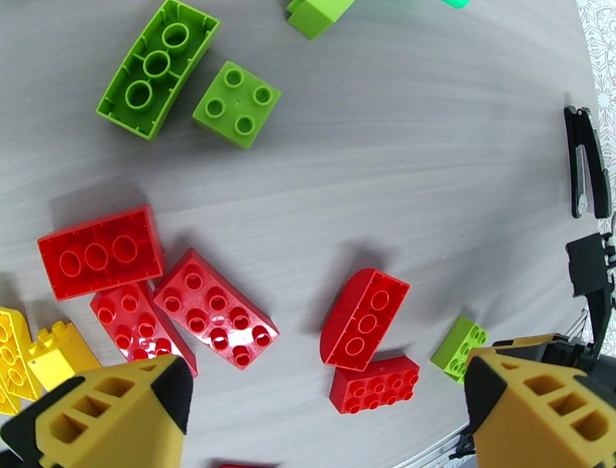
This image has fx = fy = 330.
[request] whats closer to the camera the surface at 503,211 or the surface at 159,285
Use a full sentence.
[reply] Measured from the camera, the closer of the surface at 503,211 and the surface at 159,285 is the surface at 159,285.
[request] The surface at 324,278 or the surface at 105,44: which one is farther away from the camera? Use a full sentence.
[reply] Between the surface at 324,278 and the surface at 105,44, the more distant from the lens is the surface at 324,278.
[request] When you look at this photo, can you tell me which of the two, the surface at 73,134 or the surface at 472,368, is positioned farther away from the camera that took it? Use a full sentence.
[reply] Of the surface at 73,134 and the surface at 472,368, the more remote from the camera is the surface at 73,134.
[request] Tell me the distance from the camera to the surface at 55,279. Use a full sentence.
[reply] The surface at 55,279 has a depth from the camera of 4.3 inches.
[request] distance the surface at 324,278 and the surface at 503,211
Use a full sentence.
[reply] The vector from the surface at 324,278 to the surface at 503,211 has a length of 7.2 inches.
